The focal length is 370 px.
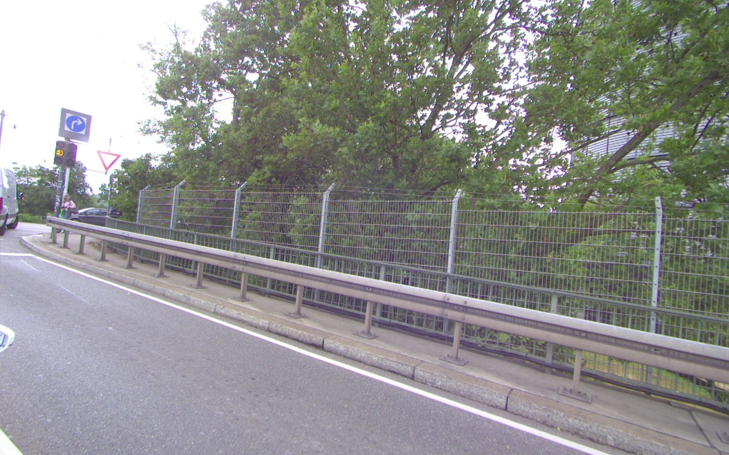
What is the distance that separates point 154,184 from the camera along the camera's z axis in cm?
1586

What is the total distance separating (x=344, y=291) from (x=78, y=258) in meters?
7.97

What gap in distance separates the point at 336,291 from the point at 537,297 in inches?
121

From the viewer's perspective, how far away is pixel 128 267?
8.88 m

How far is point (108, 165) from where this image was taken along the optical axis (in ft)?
48.1

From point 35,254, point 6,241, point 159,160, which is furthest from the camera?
point 159,160

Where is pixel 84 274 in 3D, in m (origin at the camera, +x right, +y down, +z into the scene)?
(-6.11, 0.76, 8.14)

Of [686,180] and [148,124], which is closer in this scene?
[686,180]

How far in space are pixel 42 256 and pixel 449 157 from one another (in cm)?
1078

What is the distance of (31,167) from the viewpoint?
47.3 metres

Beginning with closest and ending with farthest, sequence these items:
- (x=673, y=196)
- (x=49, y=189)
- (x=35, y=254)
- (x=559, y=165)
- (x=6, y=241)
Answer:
(x=673, y=196) < (x=559, y=165) < (x=35, y=254) < (x=6, y=241) < (x=49, y=189)

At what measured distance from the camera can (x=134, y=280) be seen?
298 inches

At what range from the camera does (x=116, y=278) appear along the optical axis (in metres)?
7.87

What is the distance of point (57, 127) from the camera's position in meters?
13.4

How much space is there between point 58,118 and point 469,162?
14.4 m

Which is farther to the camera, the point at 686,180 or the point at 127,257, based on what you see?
the point at 127,257

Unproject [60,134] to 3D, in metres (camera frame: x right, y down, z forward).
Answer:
(-11.01, -3.56, 13.48)

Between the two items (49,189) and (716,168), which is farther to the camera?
(49,189)

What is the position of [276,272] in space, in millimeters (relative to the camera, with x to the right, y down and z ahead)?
(-1516, 562, 6304)

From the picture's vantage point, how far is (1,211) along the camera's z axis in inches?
503

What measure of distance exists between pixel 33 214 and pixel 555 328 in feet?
177

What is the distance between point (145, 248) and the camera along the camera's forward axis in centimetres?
832

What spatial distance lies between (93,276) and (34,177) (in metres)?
53.2
